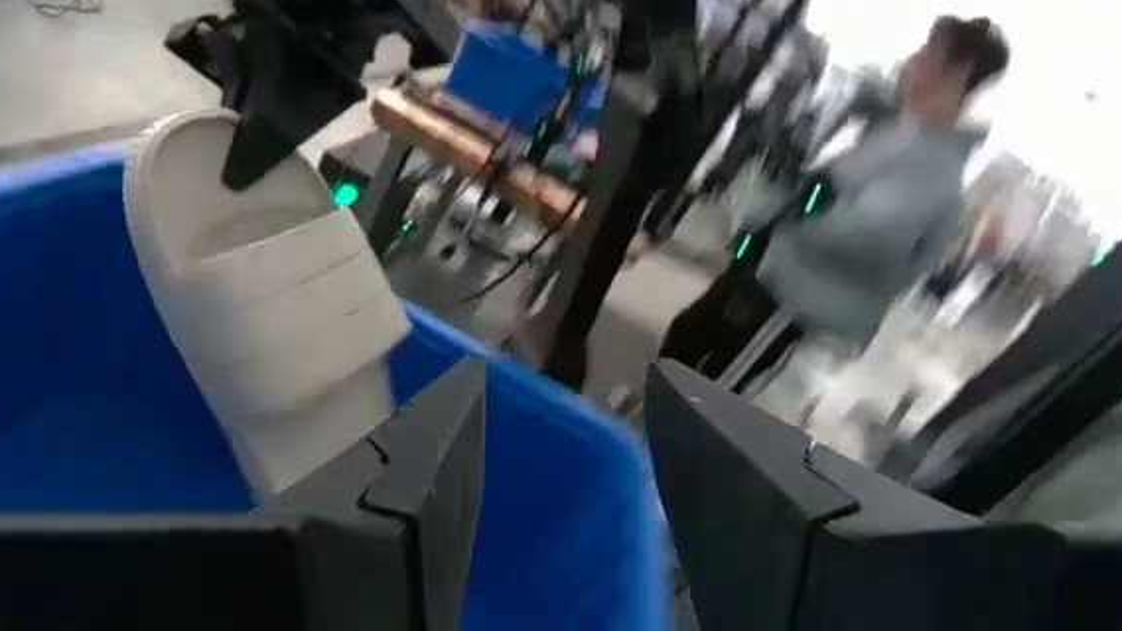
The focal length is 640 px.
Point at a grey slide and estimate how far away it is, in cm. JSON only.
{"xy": [277, 304], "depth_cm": 27.5}
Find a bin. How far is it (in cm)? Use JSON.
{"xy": [50, 420], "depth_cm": 45.9}
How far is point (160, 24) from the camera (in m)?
3.447
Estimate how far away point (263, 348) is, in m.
0.273
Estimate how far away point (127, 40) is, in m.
3.083
